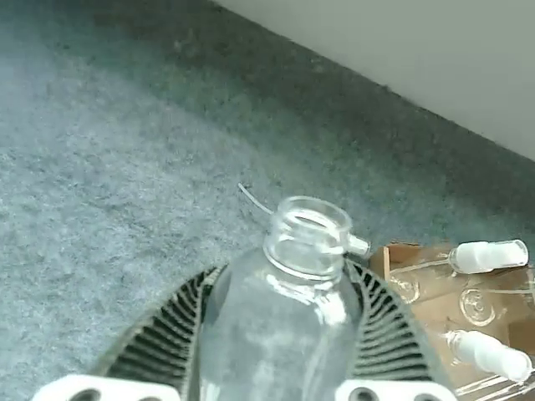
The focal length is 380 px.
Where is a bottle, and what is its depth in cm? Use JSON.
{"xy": [288, 294], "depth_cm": 10.9}
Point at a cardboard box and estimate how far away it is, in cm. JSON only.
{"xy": [439, 312], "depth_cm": 37.1}
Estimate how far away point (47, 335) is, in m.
0.311
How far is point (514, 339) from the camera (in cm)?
37.1
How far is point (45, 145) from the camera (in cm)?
37.5
